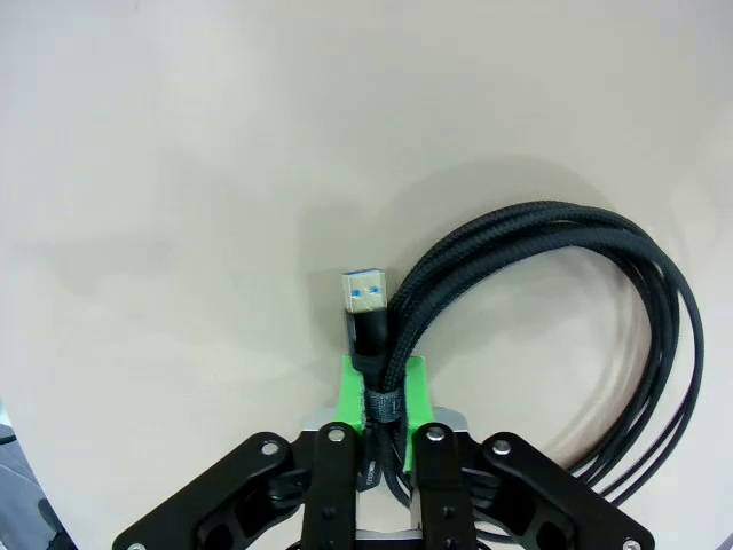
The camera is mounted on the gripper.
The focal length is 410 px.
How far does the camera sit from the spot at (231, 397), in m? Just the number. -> 0.165
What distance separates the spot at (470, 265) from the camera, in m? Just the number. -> 0.133
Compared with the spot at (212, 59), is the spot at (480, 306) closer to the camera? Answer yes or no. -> No
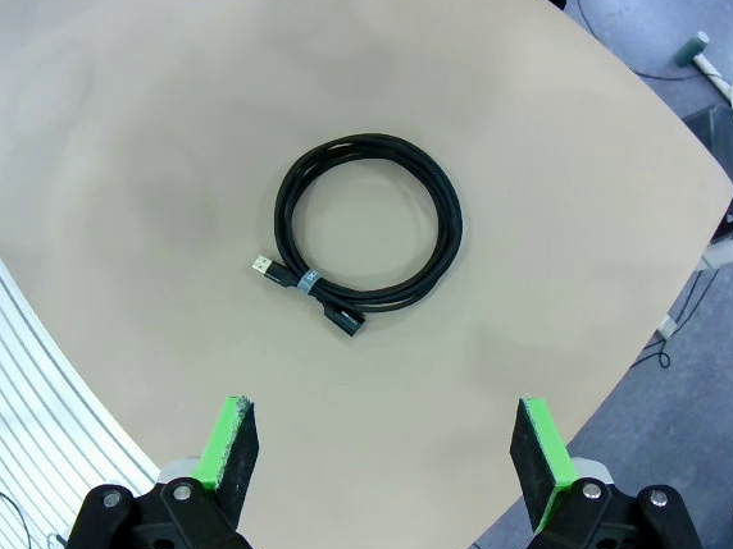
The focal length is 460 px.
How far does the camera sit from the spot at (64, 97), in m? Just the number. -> 0.408
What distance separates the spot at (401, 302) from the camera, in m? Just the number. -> 0.363
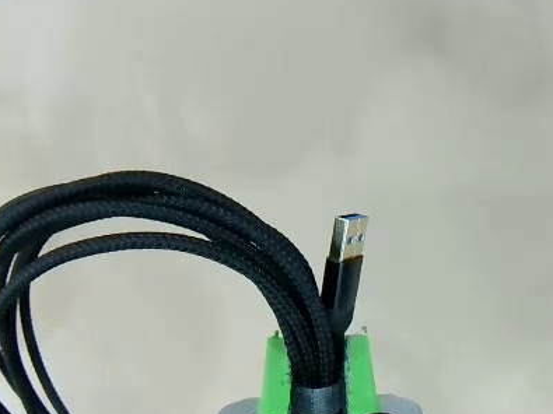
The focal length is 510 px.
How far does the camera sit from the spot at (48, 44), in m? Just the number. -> 0.344
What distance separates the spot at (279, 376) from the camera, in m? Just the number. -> 0.127
